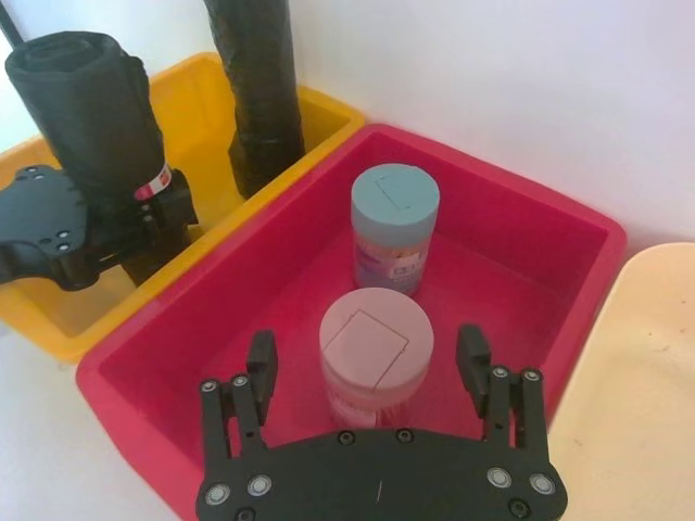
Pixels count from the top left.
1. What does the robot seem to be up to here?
Sorting items into bins
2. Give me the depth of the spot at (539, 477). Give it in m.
Approximately 0.102m.
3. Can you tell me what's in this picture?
Black robot grippers are at work around colorful plastic bins, with two lidded jars in a pinkish-red bin and two black rolls at a yellow one.
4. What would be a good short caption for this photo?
Robot grippers over colorful bins
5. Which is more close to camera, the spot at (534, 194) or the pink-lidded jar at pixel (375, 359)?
The pink-lidded jar at pixel (375, 359).
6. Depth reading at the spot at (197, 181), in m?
Approximately 0.365m.
